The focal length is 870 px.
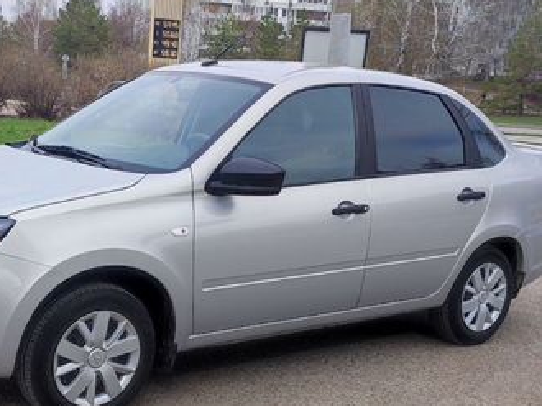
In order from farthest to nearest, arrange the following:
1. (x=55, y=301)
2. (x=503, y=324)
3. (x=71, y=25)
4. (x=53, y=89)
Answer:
(x=71, y=25), (x=53, y=89), (x=503, y=324), (x=55, y=301)

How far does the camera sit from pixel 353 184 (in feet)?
16.3

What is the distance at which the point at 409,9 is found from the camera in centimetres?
4974

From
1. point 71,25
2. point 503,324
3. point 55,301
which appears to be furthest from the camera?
point 71,25

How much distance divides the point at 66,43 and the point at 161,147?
58.6 meters

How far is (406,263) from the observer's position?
5.28m

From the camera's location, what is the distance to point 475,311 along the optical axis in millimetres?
5833

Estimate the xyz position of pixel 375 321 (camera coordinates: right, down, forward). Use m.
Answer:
(0.73, 0.85, 6.28)

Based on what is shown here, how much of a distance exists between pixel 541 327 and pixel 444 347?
42.7 inches

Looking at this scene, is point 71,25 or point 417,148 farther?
point 71,25

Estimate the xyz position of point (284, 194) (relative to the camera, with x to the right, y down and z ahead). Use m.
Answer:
(0.07, -0.04, 4.65)

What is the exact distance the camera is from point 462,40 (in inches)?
2119

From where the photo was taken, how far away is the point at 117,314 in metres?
4.02

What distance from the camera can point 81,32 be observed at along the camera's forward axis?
196 feet

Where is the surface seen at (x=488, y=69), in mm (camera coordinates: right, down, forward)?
(16622, -10200, 70721)

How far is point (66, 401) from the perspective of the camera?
154 inches

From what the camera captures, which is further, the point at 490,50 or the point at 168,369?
the point at 490,50

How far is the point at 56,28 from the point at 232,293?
6152 centimetres

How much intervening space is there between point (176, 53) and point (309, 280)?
18.0m

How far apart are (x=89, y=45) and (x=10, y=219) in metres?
56.2

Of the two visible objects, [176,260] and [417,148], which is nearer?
[176,260]

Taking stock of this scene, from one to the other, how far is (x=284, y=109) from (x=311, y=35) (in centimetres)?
672

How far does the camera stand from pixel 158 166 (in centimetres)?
437
